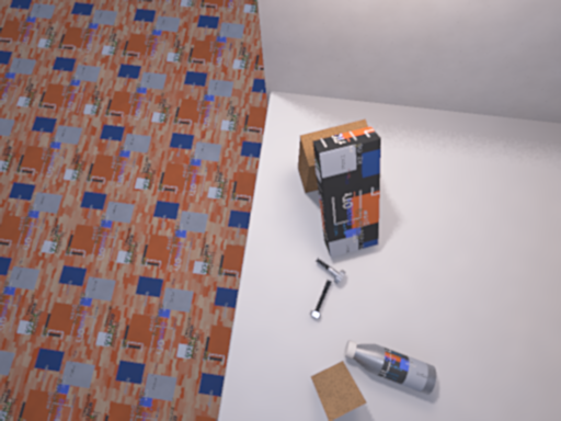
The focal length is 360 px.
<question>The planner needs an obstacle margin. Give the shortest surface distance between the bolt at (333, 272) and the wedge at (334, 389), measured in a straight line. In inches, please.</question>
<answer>5.4</answer>
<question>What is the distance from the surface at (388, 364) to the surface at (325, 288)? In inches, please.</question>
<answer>6.4</answer>
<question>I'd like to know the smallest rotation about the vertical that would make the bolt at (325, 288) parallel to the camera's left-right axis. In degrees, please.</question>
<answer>65</answer>
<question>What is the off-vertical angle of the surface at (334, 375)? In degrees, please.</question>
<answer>31</answer>
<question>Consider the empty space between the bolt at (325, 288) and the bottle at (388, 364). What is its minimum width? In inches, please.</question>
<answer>2.4</answer>
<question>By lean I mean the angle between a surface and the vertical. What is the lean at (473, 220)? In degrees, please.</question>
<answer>90</answer>
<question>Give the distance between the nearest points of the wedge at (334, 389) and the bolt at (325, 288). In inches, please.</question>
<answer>3.3</answer>
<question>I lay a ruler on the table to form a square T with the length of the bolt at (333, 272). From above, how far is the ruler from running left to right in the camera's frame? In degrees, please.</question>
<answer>49</answer>
